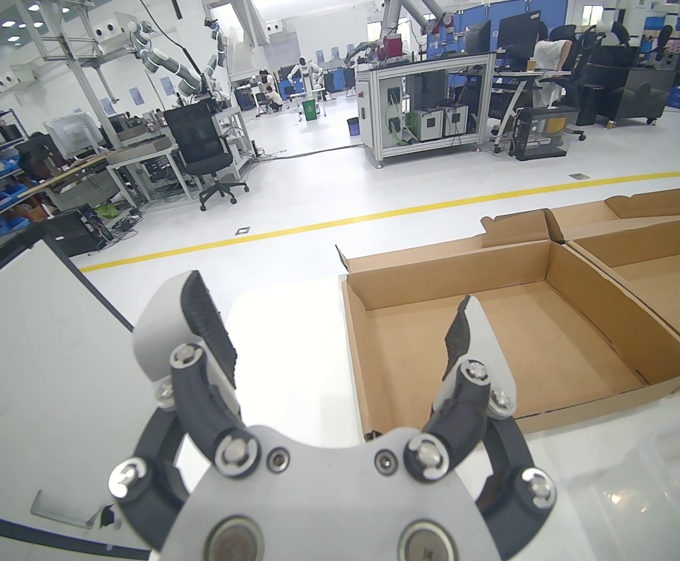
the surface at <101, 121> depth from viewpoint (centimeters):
303
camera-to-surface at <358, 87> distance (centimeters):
279
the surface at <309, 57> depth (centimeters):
525
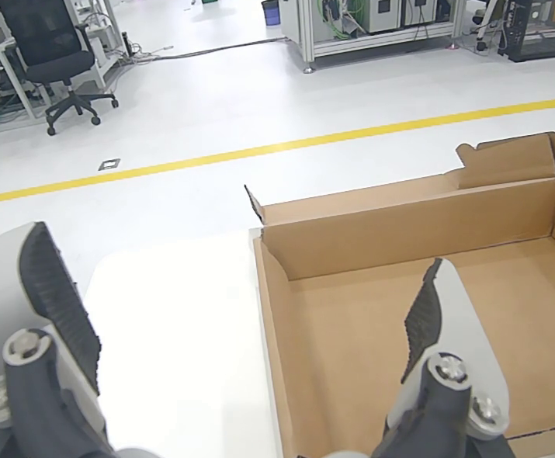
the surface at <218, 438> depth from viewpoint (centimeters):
29
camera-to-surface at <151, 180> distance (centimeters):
201
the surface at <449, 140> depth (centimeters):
201
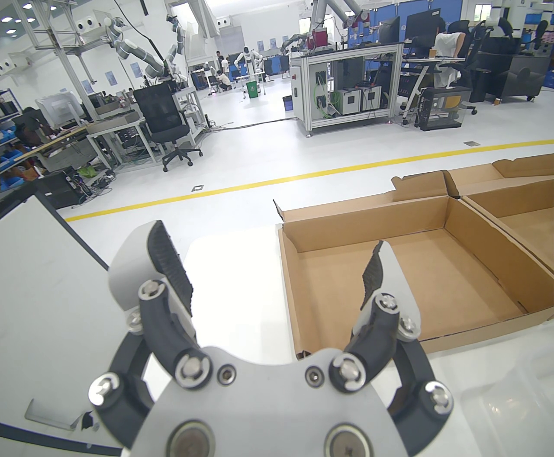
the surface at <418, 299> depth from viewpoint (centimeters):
29
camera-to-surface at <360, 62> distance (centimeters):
278
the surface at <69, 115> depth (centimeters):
289
